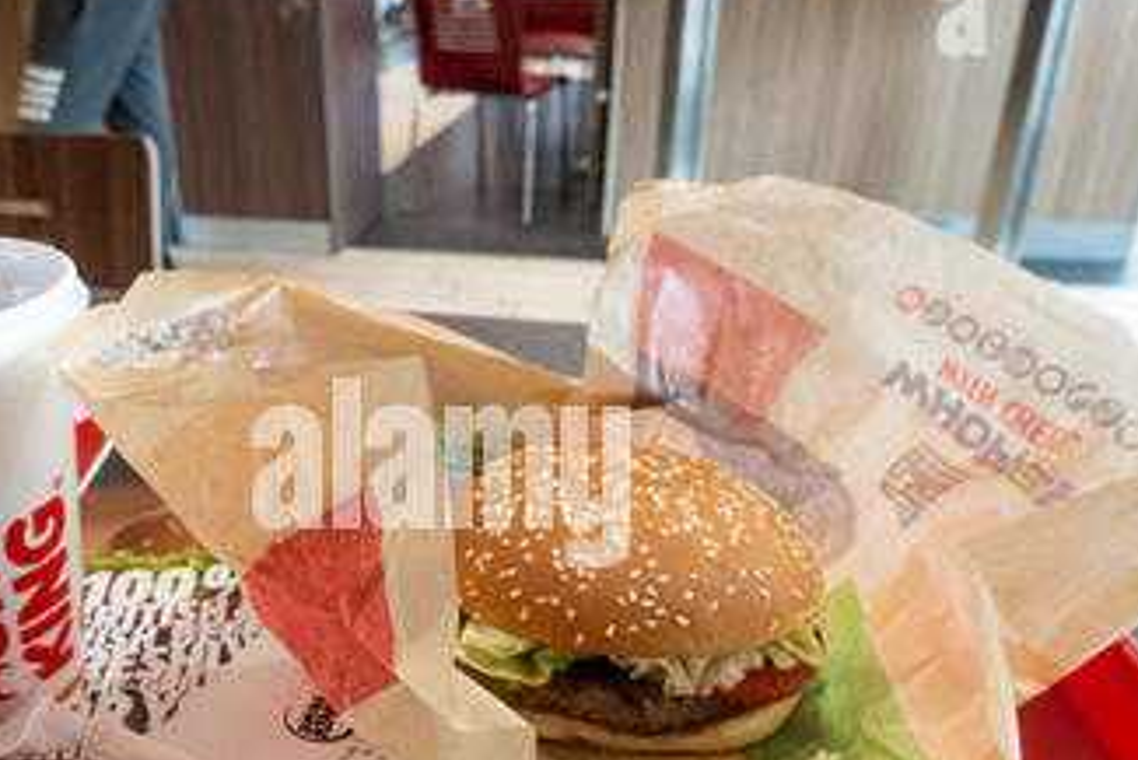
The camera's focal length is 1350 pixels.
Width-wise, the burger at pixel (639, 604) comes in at 0.107 m.
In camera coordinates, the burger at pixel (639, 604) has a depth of 0.383 m.
